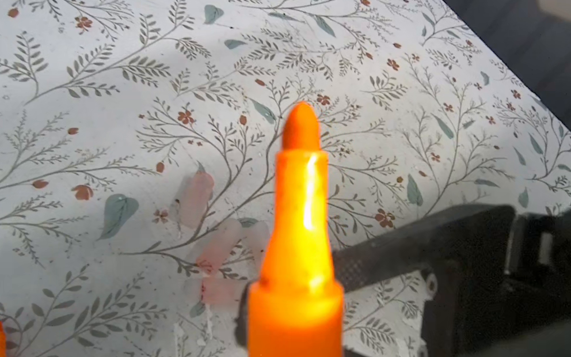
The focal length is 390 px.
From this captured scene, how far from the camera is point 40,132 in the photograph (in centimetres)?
25.8

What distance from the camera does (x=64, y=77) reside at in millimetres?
288

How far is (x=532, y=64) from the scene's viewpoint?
1.898 feet

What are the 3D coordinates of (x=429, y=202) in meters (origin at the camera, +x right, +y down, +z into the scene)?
(0.131, 0.022, 0.352)

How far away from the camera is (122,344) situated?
0.674 ft

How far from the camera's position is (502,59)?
23.86 inches

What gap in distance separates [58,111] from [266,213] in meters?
0.157

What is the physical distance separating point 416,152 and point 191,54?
0.744 ft

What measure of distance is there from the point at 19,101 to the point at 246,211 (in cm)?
16.6

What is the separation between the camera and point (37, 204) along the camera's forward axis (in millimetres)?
232

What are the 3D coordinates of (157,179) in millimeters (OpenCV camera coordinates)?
(-88, 2, 268)

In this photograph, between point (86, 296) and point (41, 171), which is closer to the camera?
point (86, 296)

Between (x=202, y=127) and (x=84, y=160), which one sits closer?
(x=84, y=160)

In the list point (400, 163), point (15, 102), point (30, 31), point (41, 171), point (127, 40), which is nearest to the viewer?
point (41, 171)

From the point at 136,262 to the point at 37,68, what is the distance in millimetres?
156

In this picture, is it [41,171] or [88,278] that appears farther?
[41,171]

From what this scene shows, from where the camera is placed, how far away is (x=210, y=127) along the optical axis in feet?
1.020

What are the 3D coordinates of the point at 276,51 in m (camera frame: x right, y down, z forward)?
(-0.008, -0.114, 0.391)

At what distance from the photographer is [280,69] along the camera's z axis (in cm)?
37.8

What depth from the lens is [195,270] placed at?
24.3 centimetres

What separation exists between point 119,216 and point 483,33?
59.8cm

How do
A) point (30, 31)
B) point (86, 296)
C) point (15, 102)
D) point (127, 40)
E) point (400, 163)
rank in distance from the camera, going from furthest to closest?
point (400, 163) > point (127, 40) > point (30, 31) > point (15, 102) > point (86, 296)

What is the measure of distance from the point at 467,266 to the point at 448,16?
0.556 meters
